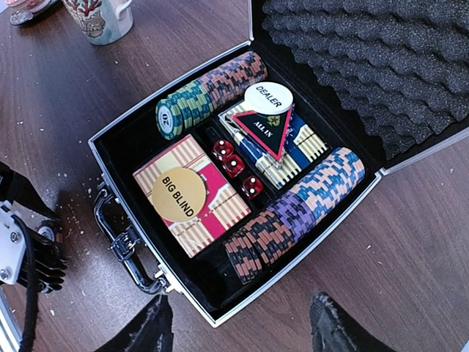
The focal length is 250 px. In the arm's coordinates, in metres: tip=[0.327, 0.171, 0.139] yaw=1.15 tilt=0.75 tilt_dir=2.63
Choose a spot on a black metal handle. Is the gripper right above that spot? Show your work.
Black metal handle: pixel (152, 286)
Spot straight below the gripper: (232, 282)
Offset right in the image ≈ -0.068 m
Offset up in the image ≈ -0.006 m
Image right, in the arm's axes = (cos(yaw), sin(yaw)) = (cos(1.15), sin(1.15)) = (0.408, 0.913)
Image up, in the arm's axes = (-sin(yaw), cos(yaw)) = (-0.913, 0.408)
Move = offset right · image right + offset up · image up = -0.068 · (0.408, 0.913) + (-0.006) · (-0.913, 0.408) = (-0.022, -0.065) m
New position = tip + move = (0.327, 0.171) + (-0.022, -0.065) = (0.305, 0.106) m
Distance to move = √((-0.022)² + (-0.065)²) = 0.069 m
Lined up (within 0.02 m)? 0.069 ≥ 0.02, so no
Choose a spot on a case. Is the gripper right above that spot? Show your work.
Case: pixel (124, 146)
Spot straight below the gripper: (232, 282)
Offset right in the image ≈ -0.107 m
Offset up in the image ≈ 0.126 m
Image right, in the arm's axes = (cos(yaw), sin(yaw)) = (cos(1.15), sin(1.15)) = (0.408, 0.913)
Image up, in the arm's axes = (-sin(yaw), cos(yaw)) = (-0.913, 0.408)
Move = offset right · image right + offset up · image up = -0.107 · (0.408, 0.913) + 0.126 · (-0.913, 0.408) = (-0.159, -0.046) m
New position = tip + move = (0.327, 0.171) + (-0.159, -0.046) = (0.168, 0.125) m
Distance to move = √((-0.159)² + (-0.046)²) = 0.166 m
Lined up (within 0.02 m)? 0.166 ≥ 0.02, so no
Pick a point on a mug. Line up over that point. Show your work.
Mug: pixel (105, 21)
Spot straight below the gripper: (232, 282)
Offset right in the image ≈ -0.165 m
Offset up in the image ≈ 0.293 m
Image right, in the arm's axes = (cos(yaw), sin(yaw)) = (cos(1.15), sin(1.15)) = (0.408, 0.913)
Image up, in the arm's axes = (-sin(yaw), cos(yaw)) = (-0.913, 0.408)
Move = offset right · image right + offset up · image up = -0.165 · (0.408, 0.913) + 0.293 · (-0.913, 0.408) = (-0.335, -0.031) m
New position = tip + move = (0.327, 0.171) + (-0.335, -0.031) = (-0.008, 0.140) m
Distance to move = √((-0.335)² + (-0.031)²) = 0.336 m
Lined up to begin with (within 0.02 m)? 0.336 ≥ 0.02, so no
